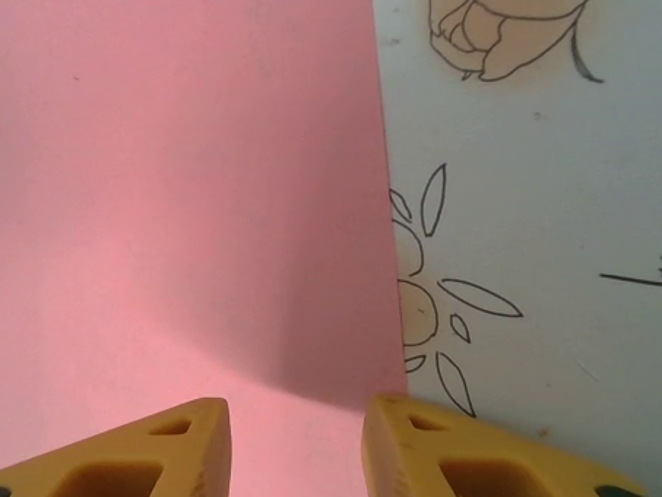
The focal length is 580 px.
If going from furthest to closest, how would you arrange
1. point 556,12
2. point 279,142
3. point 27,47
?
point 27,47
point 279,142
point 556,12

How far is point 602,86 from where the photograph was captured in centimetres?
6.3

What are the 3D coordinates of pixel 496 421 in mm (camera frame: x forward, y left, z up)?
(84, -23, -24)

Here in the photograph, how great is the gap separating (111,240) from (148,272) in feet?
0.034

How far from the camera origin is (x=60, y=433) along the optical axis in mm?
148

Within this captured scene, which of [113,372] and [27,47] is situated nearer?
[27,47]

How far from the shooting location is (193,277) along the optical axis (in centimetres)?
10.4

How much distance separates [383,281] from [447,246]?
12mm

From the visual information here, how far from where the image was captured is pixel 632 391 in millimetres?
73

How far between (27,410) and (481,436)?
12.8 centimetres

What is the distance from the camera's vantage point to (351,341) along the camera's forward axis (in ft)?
0.300

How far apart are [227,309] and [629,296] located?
6.3 cm

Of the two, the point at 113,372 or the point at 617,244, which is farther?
the point at 113,372

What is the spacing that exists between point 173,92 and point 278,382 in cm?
5.3

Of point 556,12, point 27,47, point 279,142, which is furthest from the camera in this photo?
point 27,47

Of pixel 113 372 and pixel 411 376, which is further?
pixel 113 372

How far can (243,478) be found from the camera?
4.59 inches

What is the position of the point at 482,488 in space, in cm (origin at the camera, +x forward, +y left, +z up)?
(7.7, -1.9, -3.1)

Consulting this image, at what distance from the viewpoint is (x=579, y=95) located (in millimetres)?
65

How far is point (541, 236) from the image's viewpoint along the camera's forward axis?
2.84 inches

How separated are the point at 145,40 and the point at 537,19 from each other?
0.060 metres

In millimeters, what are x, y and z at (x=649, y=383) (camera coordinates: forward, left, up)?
(72, -38, -16)

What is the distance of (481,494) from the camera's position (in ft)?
0.253
